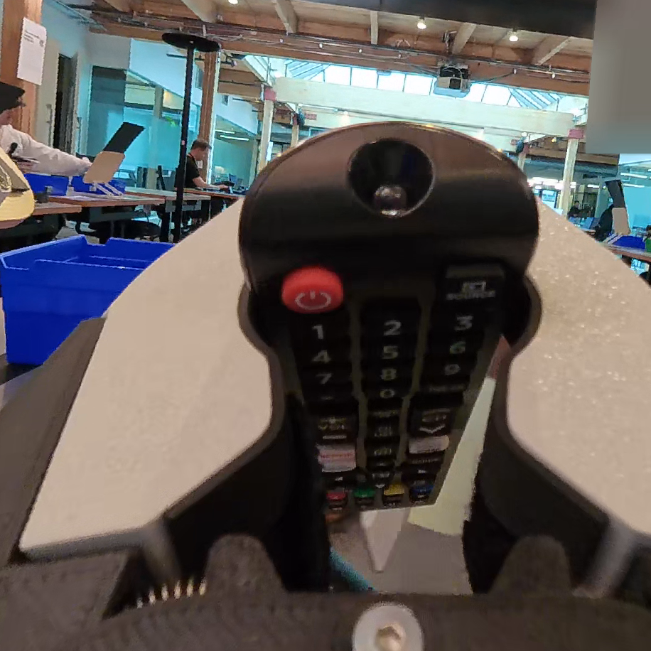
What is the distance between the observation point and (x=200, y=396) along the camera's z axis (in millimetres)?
81

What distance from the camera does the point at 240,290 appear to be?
0.098 metres

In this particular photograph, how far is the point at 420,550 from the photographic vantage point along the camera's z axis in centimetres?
34.4

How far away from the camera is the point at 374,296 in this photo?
0.330ft

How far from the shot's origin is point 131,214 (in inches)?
159.16

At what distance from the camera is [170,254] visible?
4.25 inches

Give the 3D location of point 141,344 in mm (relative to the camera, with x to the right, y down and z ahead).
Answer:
(-27, 2, 90)

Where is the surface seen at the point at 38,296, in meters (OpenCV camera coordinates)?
(-0.256, -0.032, 0.552)

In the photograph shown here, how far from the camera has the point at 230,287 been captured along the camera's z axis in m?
0.099

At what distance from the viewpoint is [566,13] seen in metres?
3.906

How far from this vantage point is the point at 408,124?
0.088 m
